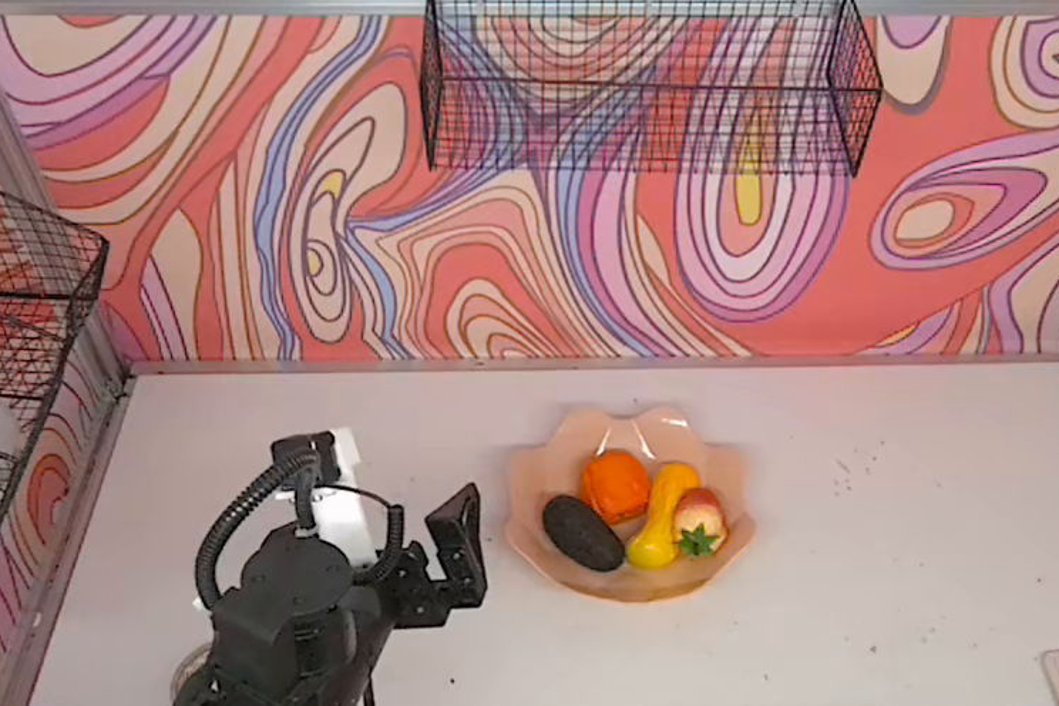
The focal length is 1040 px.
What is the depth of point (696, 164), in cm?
110.1
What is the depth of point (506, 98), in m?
1.04
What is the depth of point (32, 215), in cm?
85.0
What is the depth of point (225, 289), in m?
1.19
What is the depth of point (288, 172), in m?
1.09
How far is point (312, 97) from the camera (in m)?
1.03
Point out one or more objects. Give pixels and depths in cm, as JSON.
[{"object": "dark fake avocado", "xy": [589, 537], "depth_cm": 103.0}, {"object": "large fake orange", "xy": [617, 481], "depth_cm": 105.1}, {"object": "peach scalloped fruit bowl", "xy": [537, 473], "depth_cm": 109.4}]
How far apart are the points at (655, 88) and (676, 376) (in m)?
0.35
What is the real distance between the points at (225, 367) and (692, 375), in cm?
57.2
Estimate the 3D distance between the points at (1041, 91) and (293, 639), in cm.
90.9
